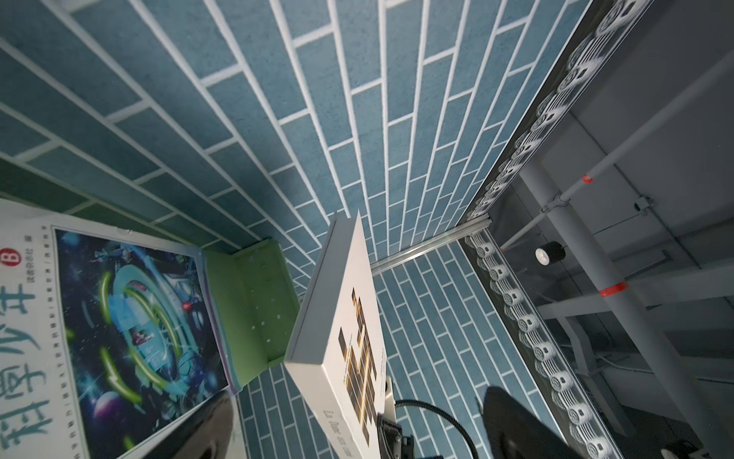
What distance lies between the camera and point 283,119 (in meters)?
0.278

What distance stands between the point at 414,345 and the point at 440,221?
0.366 metres

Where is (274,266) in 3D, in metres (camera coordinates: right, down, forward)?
(-0.156, 0.036, 0.472)

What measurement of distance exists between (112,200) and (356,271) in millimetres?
286

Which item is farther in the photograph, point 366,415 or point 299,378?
point 366,415

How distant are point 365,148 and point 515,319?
0.716 meters

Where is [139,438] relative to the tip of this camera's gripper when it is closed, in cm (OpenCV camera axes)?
(-17.1, 8.9, 10.4)

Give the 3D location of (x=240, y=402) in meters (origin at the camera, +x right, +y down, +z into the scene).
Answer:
(-0.374, 0.464, 0.814)

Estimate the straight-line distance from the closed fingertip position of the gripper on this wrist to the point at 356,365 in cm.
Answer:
12.9

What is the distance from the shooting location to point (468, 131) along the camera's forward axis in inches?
16.32

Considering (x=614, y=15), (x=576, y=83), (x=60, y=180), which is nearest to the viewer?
(x=60, y=180)

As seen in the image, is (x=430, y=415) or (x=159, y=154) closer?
(x=159, y=154)

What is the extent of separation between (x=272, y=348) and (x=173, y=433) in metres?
0.424

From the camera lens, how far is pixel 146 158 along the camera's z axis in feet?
0.845

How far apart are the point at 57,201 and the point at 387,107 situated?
36.3cm

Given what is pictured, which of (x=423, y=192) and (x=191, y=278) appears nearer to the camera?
(x=191, y=278)

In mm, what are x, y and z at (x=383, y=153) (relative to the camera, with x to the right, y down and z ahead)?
(37, -130, 389)

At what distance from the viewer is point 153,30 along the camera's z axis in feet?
0.591

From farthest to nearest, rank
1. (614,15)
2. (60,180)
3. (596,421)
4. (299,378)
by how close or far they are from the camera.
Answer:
(596,421), (614,15), (60,180), (299,378)

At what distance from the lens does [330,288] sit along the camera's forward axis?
0.180m

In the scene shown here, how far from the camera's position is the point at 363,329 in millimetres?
246

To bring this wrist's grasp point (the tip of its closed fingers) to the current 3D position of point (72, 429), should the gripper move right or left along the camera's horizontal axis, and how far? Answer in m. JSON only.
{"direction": "left", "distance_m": 0.183}

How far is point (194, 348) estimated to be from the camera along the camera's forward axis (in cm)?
28.9

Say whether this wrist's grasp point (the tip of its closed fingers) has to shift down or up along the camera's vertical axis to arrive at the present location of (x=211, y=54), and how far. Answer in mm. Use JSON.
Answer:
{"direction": "up", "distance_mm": 193}

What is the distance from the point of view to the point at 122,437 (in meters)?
0.188

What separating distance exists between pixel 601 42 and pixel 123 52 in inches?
21.21

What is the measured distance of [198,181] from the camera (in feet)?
1.002
